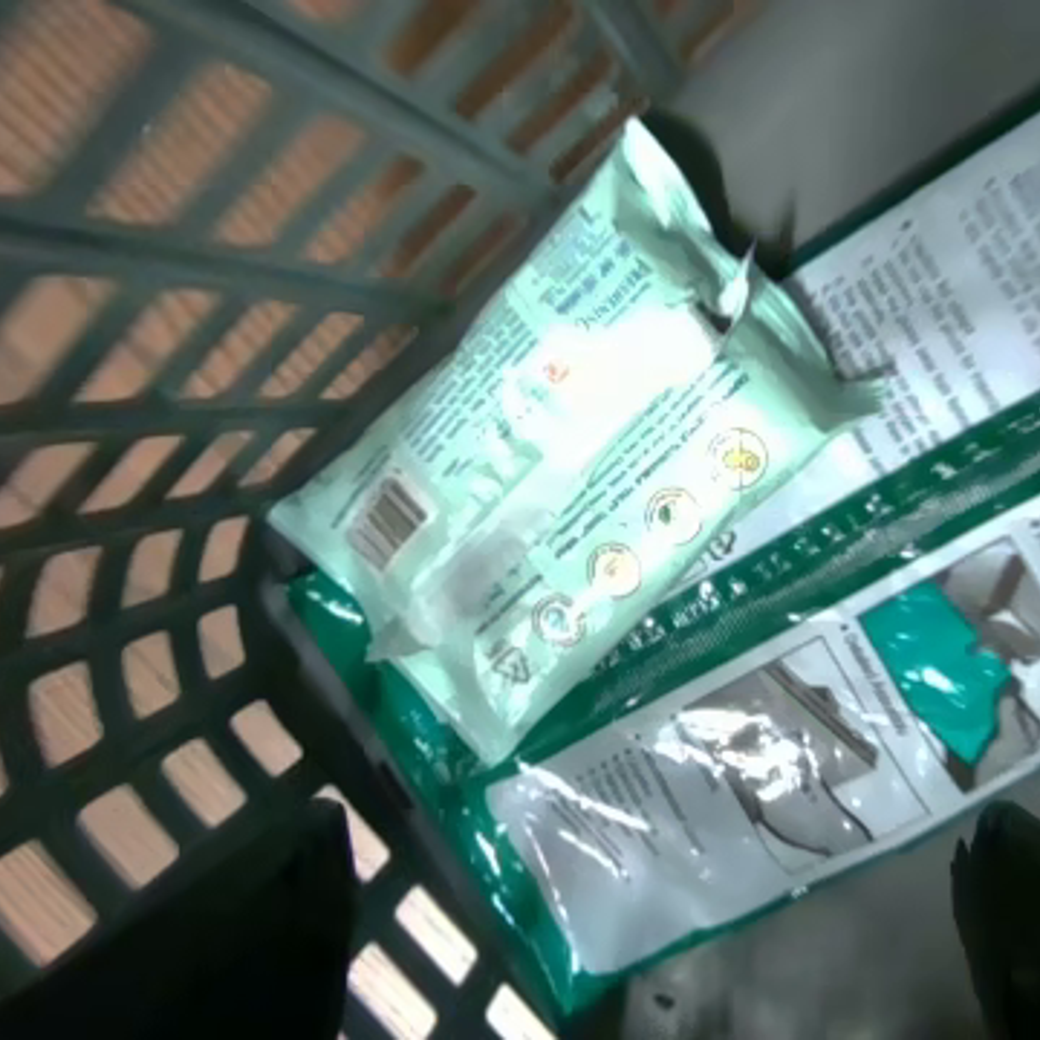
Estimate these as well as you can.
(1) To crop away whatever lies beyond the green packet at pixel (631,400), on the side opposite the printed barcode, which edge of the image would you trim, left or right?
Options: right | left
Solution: right
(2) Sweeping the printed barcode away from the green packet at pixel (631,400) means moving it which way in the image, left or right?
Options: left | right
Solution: left
